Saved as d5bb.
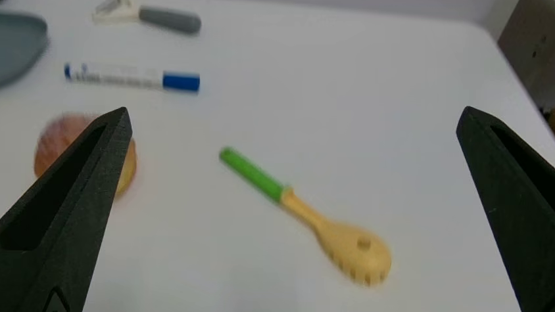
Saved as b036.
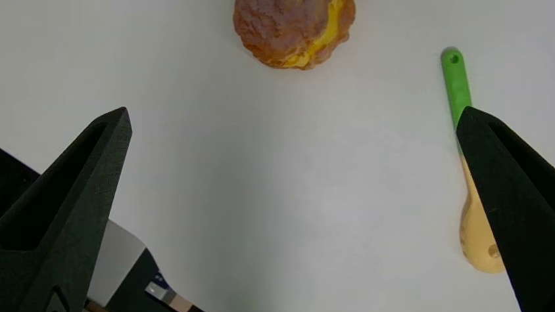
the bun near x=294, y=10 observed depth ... 248 mm
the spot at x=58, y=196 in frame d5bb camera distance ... 84 mm
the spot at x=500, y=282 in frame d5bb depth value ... 331 mm
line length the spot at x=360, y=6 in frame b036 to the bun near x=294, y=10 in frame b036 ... 77 mm
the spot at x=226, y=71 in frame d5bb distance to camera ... 484 mm
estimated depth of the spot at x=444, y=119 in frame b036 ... 323 mm
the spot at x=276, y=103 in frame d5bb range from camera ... 453 mm
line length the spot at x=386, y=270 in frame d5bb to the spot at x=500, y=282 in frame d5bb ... 94 mm
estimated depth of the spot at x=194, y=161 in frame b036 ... 335 mm
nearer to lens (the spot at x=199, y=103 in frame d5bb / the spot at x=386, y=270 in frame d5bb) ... the spot at x=386, y=270 in frame d5bb
